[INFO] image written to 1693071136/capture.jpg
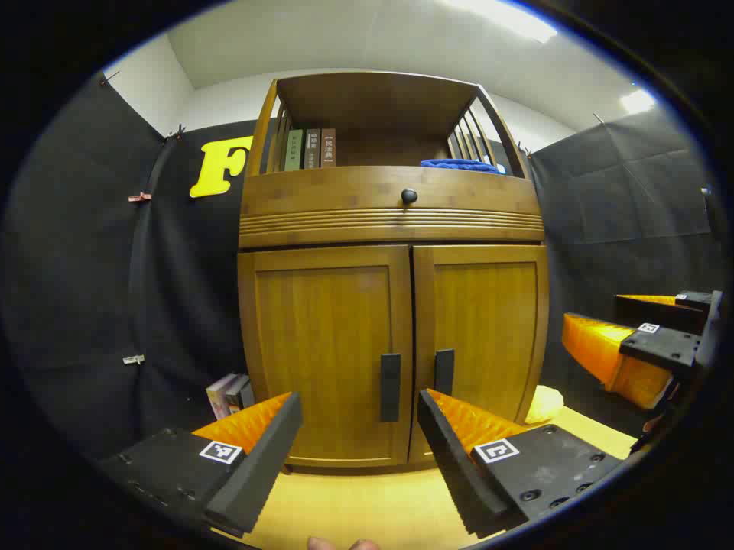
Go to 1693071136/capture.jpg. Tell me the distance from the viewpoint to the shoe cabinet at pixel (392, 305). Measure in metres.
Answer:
The camera is 0.38 metres from the shoe cabinet at pixel (392, 305).
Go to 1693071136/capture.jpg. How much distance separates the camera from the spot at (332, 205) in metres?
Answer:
Approximately 0.38 metres.
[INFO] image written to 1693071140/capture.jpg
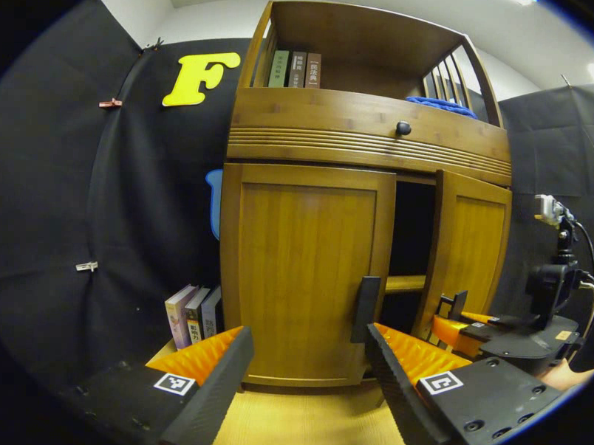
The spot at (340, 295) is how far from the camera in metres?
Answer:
Estimated at 0.39 metres.
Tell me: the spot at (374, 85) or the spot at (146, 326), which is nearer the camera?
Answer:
It's the spot at (374, 85).
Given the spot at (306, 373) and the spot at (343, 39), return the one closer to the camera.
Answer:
Closer: the spot at (306, 373)
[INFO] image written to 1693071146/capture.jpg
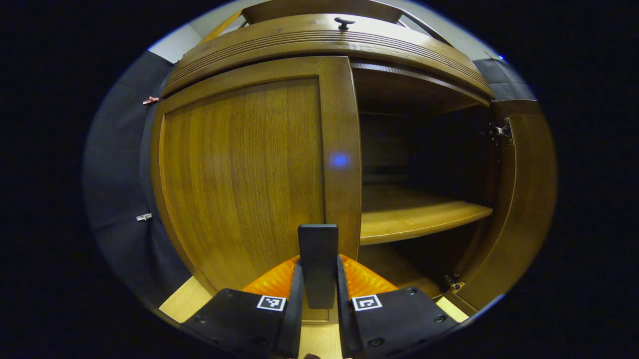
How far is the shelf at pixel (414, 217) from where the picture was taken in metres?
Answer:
Depth: 0.20 metres.
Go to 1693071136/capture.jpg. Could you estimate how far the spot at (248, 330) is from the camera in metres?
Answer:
It's about 0.36 metres away.
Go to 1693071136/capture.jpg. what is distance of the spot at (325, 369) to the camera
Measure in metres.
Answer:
Around 0.38 metres.
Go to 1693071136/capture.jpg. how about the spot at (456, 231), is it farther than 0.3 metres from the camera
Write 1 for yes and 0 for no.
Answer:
1
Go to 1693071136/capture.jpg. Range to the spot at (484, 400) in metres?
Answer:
About 0.37 metres from the camera.
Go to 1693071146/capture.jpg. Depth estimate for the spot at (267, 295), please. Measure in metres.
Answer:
It's roughly 0.07 metres from the lens.
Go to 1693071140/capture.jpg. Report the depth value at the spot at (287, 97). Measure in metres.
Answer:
The camera is 0.35 metres from the spot at (287, 97).
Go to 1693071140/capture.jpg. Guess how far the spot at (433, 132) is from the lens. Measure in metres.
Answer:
Looks like 0.35 metres.
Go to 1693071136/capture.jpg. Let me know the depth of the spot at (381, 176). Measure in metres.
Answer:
That's 0.39 metres.
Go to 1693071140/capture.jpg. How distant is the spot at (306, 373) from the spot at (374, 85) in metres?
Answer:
Around 1.03 metres.
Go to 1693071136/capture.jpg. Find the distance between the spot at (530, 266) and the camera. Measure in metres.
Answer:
That's 0.39 metres.
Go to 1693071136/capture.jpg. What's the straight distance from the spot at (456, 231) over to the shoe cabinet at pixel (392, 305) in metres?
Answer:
Straight line: 0.17 metres.
